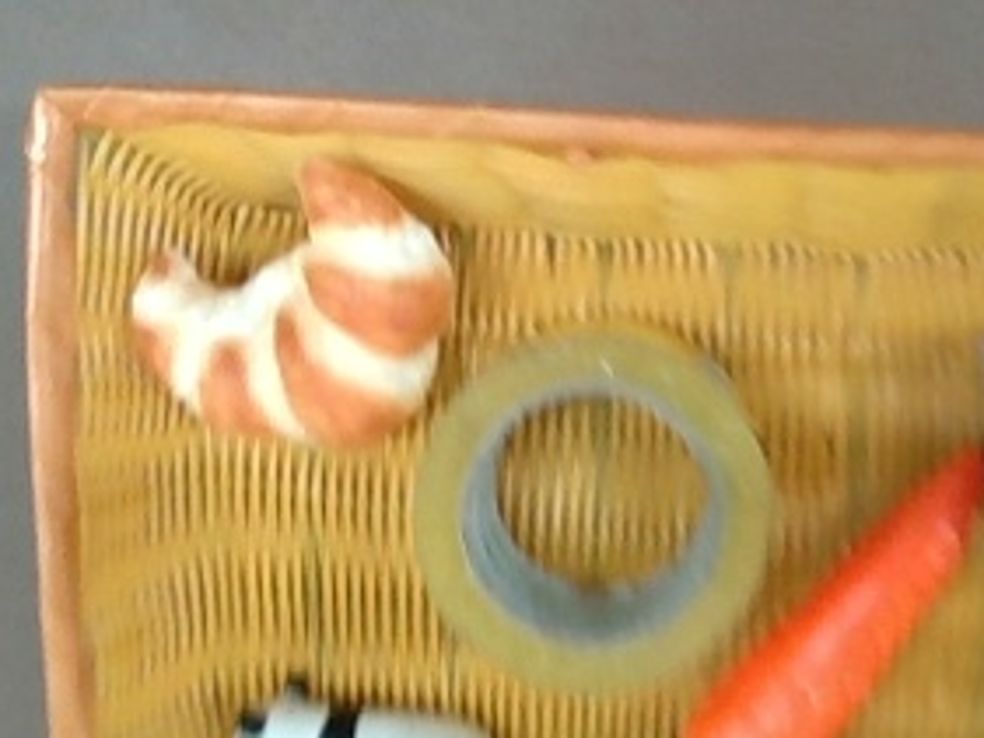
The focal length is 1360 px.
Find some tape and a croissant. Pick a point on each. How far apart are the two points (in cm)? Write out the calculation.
Tape: at (565, 634), depth ≈ 42.8 cm
Croissant: at (316, 355), depth ≈ 41.2 cm
Gap across the image ≈ 11.6 cm
Depth gap = 42.8 - 41.2 = 1.6 cm
Straight-line distance = sqrt(gap across the image^2 + depth gap^2) = sqrt(11.6^2 + 1.6^2) = 11.7 cm
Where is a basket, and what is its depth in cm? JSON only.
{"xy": [845, 267], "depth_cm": 45.1}
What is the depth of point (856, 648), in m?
0.433
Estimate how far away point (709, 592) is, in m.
0.418
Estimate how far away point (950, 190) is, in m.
0.403
